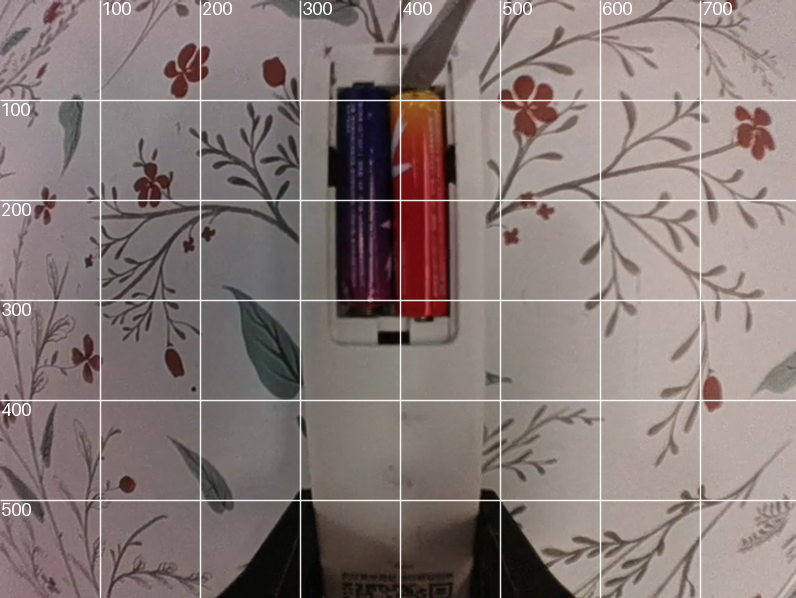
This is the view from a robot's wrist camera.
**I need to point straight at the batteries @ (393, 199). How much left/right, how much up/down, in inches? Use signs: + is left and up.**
0, 3

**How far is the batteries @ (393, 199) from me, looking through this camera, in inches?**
3

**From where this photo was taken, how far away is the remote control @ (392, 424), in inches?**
3

